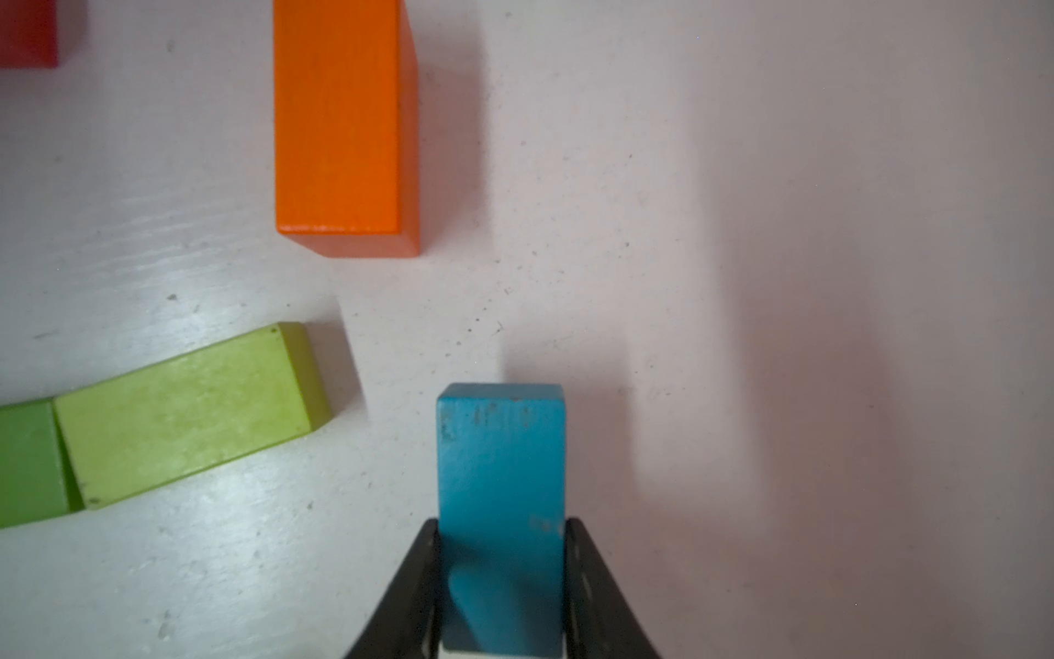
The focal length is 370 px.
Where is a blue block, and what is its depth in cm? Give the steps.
Position in the image: (499, 424)
Opposite edges: (439, 520), (563, 520)
Apparent size = 563 - 439 = 124 px
Actual size ≈ 2.8 cm
Distance from the camera = focal length × actual size / apparent size = 370 × 2.8 / 124 = 8.4 cm
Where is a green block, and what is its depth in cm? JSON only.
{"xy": [236, 396], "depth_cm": 9.9}
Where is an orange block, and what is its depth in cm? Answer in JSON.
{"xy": [346, 58], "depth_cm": 8.8}
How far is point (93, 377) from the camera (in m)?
0.110
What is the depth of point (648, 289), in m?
0.124
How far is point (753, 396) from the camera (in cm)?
12.7
